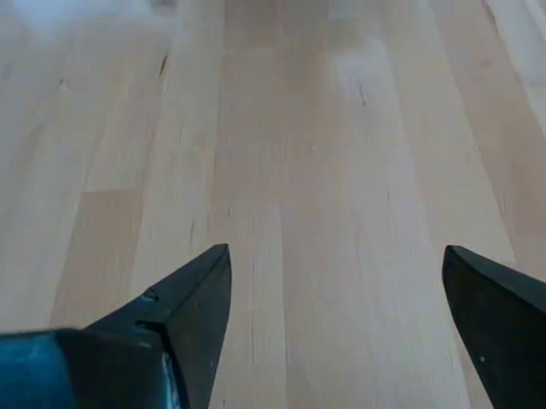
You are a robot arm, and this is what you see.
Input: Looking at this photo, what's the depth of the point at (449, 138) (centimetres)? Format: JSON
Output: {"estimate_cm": 25.7}
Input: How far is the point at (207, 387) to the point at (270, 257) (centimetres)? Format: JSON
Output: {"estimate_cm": 15.3}
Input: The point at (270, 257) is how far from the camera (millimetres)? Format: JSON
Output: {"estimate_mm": 236}
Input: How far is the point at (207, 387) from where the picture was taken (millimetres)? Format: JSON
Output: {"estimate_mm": 83}
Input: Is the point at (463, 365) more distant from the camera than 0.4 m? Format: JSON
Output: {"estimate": false}
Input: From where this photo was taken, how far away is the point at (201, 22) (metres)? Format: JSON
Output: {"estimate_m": 0.354}
